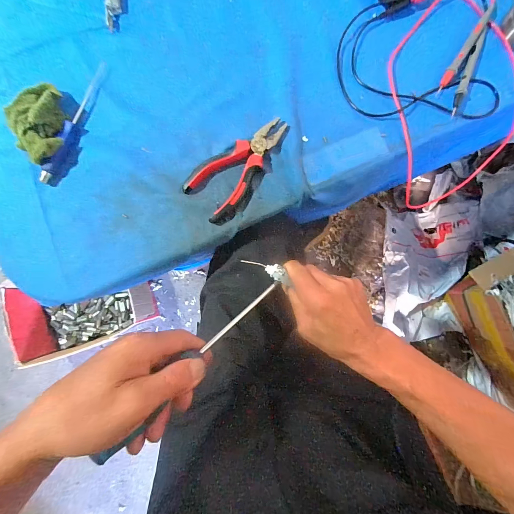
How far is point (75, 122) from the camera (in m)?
0.384
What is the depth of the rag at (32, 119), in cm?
38.2
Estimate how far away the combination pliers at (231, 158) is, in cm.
37.1
